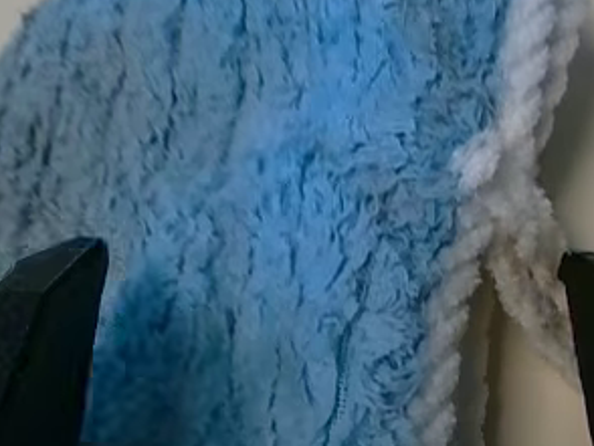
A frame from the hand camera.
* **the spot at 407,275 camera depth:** 114 mm.
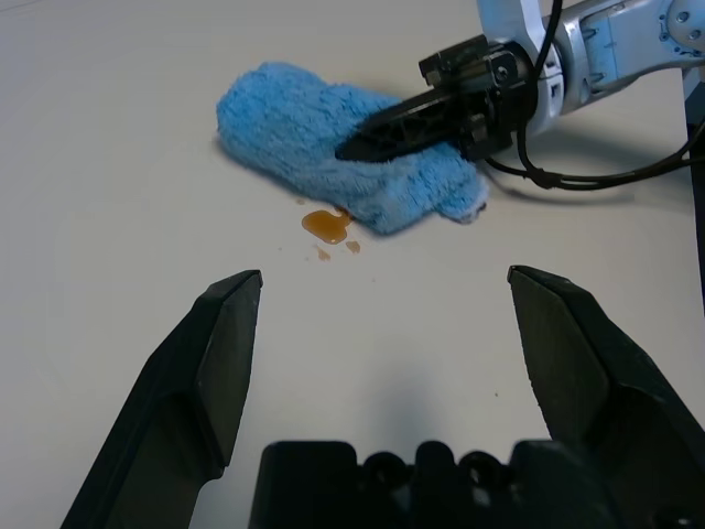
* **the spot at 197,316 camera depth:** 96 mm.
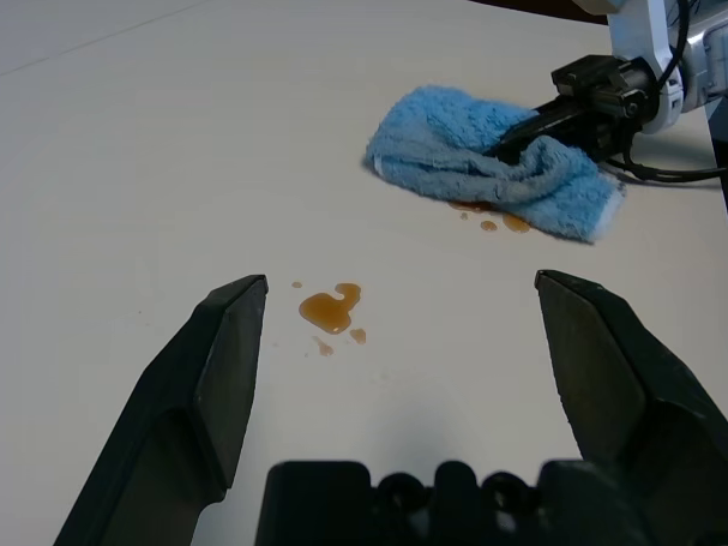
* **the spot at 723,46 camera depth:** 317 mm.
